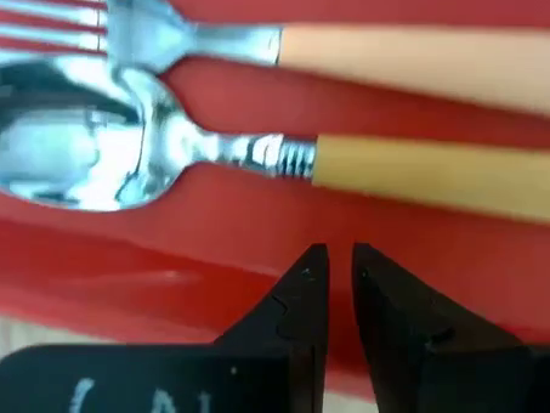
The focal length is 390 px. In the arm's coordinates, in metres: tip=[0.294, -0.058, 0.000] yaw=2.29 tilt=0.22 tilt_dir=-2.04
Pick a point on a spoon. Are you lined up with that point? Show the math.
Spoon: pixel (277, 158)
Spot straight below the gripper: (340, 249)
Gap right in the image ~ -0.019 m
Gap up in the image ~ 0.030 m
Image right, in the arm's axes = (cos(yaw), sin(yaw)) = (cos(2.29), sin(2.29)) = (-0.659, 0.752)
Image up, in the arm's axes = (-sin(yaw), cos(yaw)) = (-0.752, -0.659)
Move = gap right * image right + gap up * image up = -0.019 * (-0.659, 0.752) + 0.030 * (-0.752, -0.659) = (-0.010, -0.034) m
Goal = tip + move = (0.294, -0.058) + (-0.010, -0.034) = (0.284, -0.092) m
Length of the move = sqrt((-0.010)**2 + (-0.034)**2) = 0.035 m
Lined up (within 0.02 m)? 0.035 >= 0.02, so no
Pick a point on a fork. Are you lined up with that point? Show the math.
Fork: pixel (277, 49)
Spot straight below the gripper: (340, 249)
Gap right in the image ~ -0.017 m
Gap up in the image ~ 0.060 m
Image right, in the arm's axes = (cos(yaw), sin(yaw)) = (cos(2.29), sin(2.29)) = (-0.659, 0.752)
Image up, in the arm's axes = (-sin(yaw), cos(yaw)) = (-0.752, -0.659)
Move = gap right * image right + gap up * image up = -0.017 * (-0.659, 0.752) + 0.060 * (-0.752, -0.659) = (-0.034, -0.052) m
Goal = tip + move = (0.294, -0.058) + (-0.034, -0.052) = (0.260, -0.110) m
Length of the move = sqrt((-0.034)**2 + (-0.052)**2) = 0.062 m
Lined up (within 0.02 m)? 0.062 >= 0.02, so no
